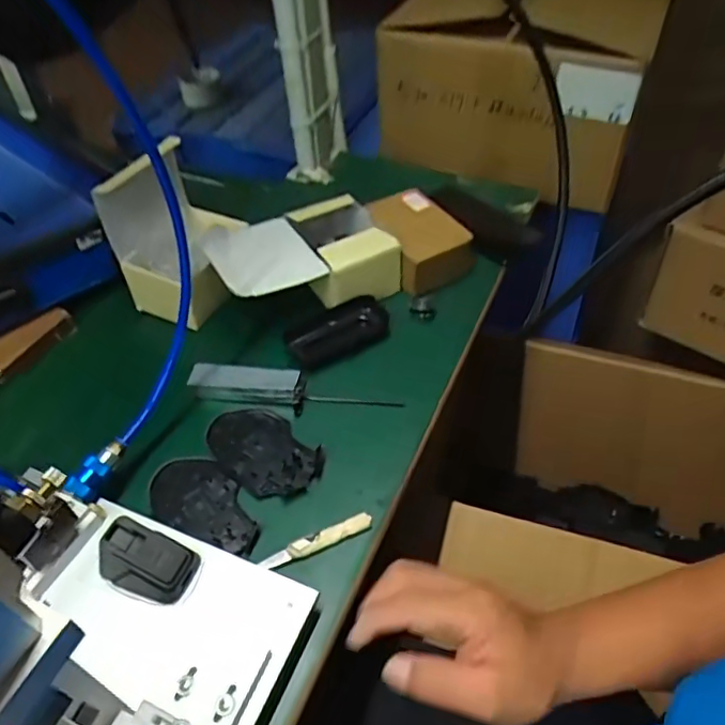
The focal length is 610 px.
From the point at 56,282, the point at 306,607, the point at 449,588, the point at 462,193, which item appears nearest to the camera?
the point at 449,588

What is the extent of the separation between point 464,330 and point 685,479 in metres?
0.614

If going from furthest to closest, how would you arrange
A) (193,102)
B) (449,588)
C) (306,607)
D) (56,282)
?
(193,102)
(56,282)
(306,607)
(449,588)

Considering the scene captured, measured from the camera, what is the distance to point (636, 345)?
1130 millimetres

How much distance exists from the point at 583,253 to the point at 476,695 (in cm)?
82.1

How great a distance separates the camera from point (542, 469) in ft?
3.648

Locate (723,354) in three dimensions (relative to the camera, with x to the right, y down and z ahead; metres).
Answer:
(0.611, -0.014, 1.033)

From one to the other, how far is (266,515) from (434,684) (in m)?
0.201

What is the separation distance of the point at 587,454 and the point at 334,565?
2.355ft

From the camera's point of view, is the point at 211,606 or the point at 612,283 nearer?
the point at 211,606

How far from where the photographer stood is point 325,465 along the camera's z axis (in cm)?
54.7

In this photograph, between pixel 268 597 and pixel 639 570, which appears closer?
pixel 268 597

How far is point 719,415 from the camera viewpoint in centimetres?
95.1

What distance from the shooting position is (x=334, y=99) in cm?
85.3

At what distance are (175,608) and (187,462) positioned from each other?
14.0cm

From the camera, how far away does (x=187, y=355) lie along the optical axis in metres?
0.680

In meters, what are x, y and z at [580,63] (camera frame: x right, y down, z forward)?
(0.274, -0.376, 0.768)

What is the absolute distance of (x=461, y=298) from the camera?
699 millimetres

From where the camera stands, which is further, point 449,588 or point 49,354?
point 49,354

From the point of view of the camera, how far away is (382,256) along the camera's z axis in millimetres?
670

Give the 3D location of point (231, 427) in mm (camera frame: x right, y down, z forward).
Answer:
(-124, 61, 579)

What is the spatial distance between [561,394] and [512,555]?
38.4cm

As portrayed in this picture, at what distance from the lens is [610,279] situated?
1.028m
